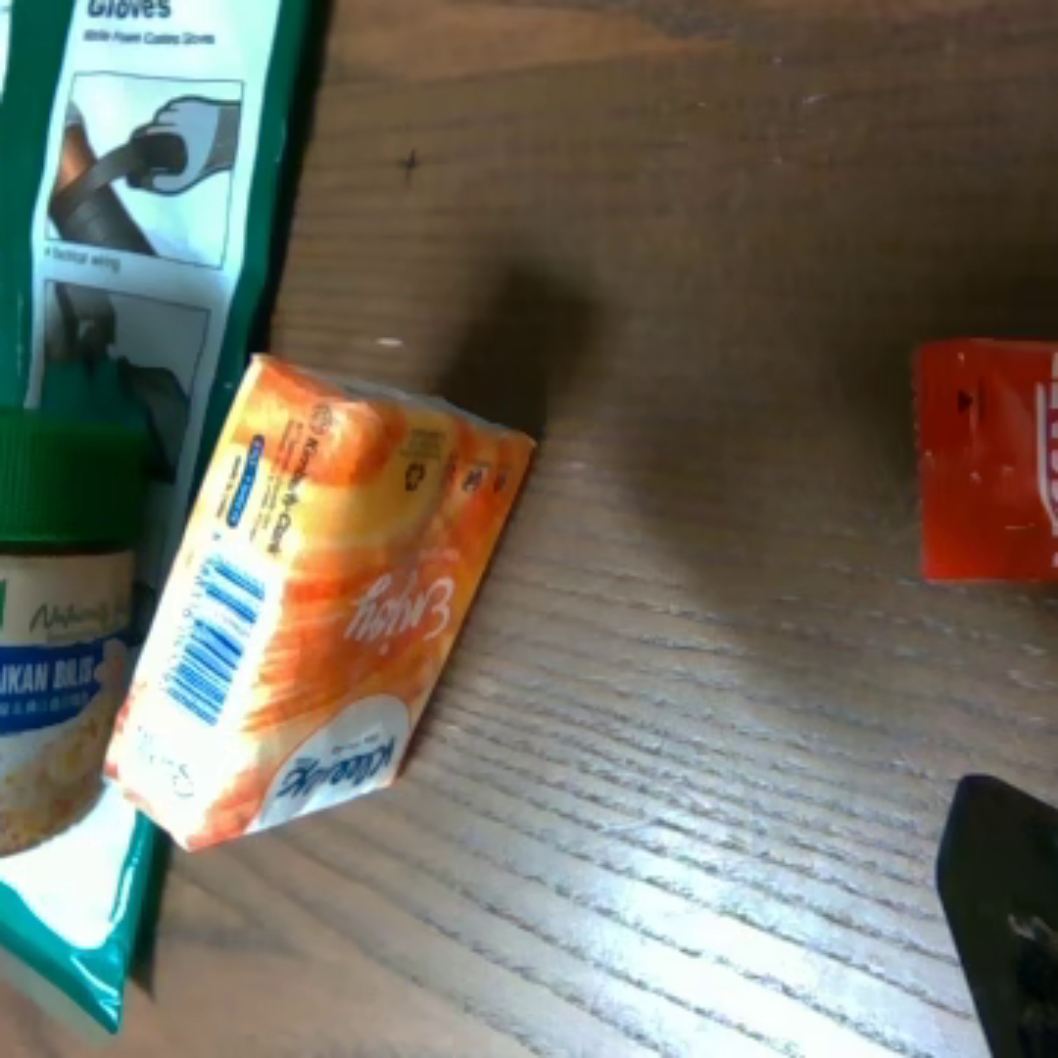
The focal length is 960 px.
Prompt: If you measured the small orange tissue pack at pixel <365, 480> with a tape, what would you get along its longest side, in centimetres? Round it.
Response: About 8 cm

